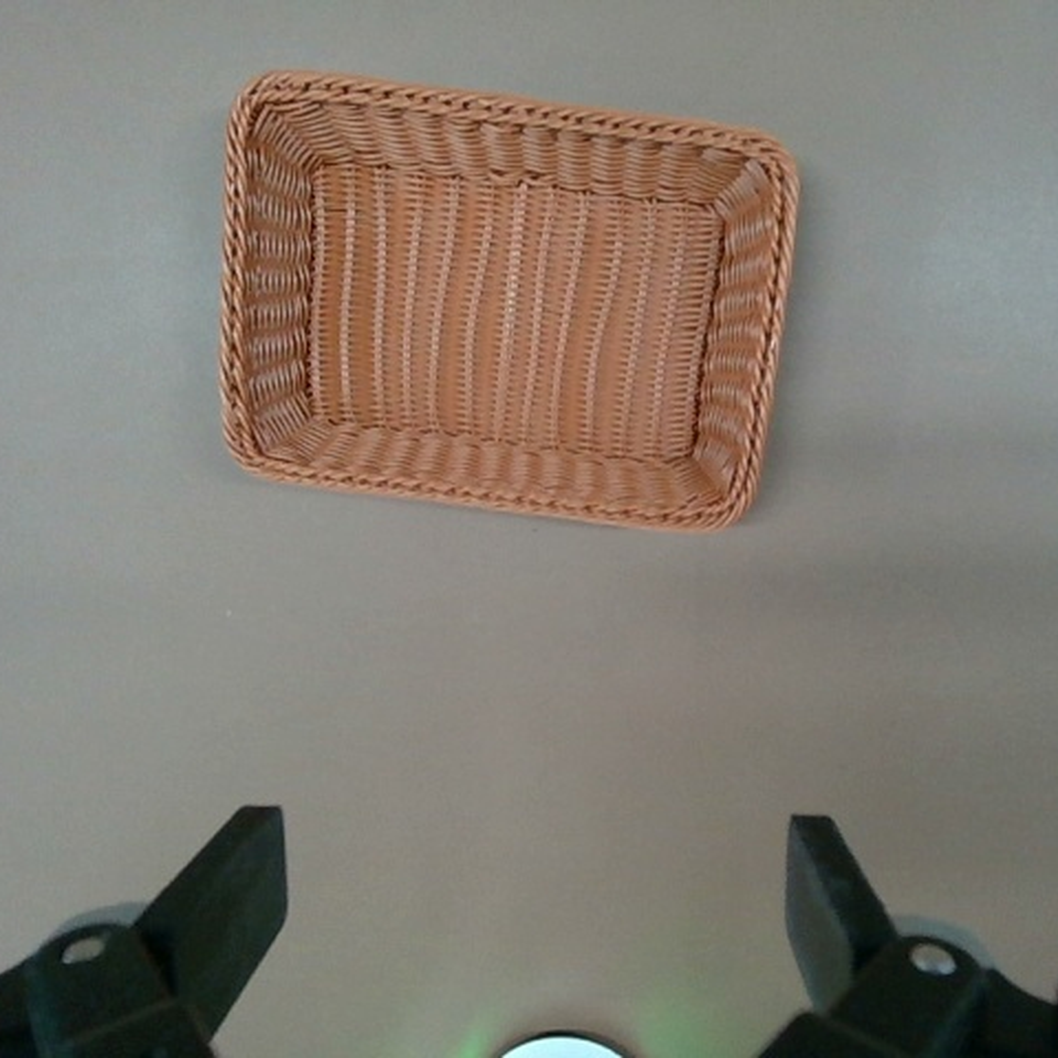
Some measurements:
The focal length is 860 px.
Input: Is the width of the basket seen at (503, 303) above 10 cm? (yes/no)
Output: Yes
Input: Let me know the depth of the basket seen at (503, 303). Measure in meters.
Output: 0.584 m
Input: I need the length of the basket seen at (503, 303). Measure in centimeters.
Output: 34.4 cm
